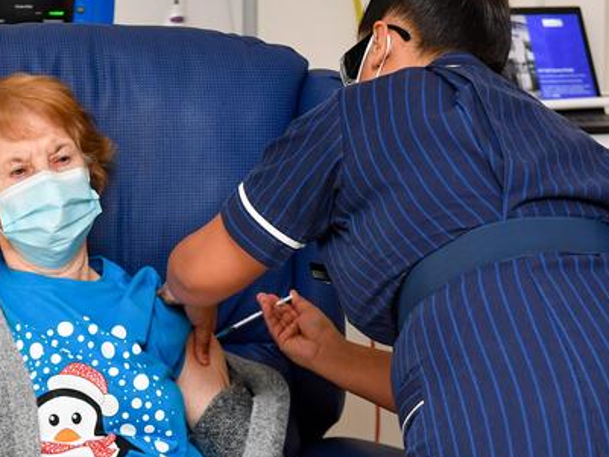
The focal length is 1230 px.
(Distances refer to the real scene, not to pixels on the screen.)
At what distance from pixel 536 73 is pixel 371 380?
1.48 metres

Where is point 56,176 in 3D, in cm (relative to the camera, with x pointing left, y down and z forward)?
(32, -7, 160)

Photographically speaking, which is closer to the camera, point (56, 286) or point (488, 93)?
point (488, 93)

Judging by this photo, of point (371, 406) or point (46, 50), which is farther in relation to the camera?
point (371, 406)

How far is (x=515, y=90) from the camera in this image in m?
1.37

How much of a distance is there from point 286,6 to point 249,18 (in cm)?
10

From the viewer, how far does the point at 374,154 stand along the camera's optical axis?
130 cm

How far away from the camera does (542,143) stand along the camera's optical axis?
130 cm

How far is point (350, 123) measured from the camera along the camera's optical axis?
4.30 feet

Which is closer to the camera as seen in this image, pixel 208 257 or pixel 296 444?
pixel 208 257

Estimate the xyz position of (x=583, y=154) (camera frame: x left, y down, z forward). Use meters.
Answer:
(-0.30, -0.08, 1.33)

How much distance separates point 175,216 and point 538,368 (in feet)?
2.31

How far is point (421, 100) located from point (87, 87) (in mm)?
632

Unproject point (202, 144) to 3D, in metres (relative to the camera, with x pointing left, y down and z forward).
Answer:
(0.15, -0.12, 1.76)

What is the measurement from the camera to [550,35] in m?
3.02

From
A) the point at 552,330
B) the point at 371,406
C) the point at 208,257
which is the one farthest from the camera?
the point at 371,406

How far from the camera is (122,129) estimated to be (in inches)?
68.8

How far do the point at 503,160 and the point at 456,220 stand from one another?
0.26 feet

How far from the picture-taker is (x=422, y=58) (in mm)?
1433

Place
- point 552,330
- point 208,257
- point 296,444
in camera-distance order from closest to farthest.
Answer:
point 552,330 < point 208,257 < point 296,444

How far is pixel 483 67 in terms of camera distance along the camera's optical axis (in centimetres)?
137

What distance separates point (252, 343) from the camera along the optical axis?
5.87 ft

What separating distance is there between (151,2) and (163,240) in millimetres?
1569
